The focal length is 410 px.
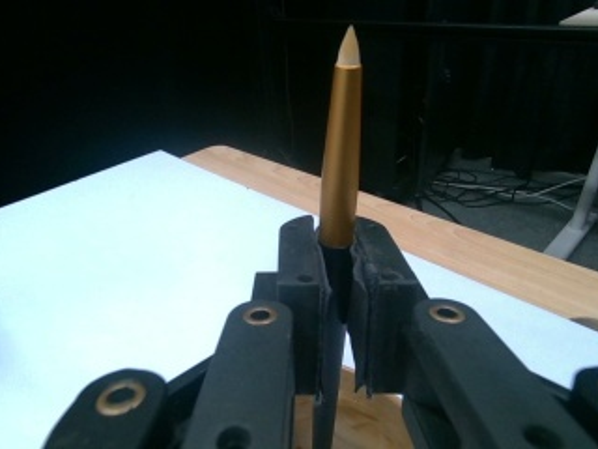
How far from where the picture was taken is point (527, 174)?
1.838 metres

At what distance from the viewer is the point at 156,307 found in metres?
0.313

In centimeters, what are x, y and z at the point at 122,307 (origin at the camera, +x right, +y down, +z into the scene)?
(-13.8, 6.5, 31.5)

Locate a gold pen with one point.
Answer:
(341, 141)

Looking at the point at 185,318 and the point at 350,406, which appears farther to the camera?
the point at 185,318

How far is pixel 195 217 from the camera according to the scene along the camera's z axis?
42.5cm

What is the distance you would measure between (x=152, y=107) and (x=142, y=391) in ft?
4.136

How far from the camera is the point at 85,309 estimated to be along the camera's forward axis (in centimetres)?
31.4

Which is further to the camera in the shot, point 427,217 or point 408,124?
point 408,124

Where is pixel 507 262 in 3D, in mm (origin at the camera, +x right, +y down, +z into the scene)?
(185, 34, 363)

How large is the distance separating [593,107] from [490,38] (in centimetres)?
106.9

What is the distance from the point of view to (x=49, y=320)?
0.306 metres

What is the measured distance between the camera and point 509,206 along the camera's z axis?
5.486 ft

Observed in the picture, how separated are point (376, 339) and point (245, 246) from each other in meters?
0.305

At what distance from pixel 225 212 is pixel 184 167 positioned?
0.140m

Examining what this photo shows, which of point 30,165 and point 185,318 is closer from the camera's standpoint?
point 185,318

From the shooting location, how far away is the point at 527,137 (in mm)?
1781

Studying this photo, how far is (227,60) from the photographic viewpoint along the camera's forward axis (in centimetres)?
134.0
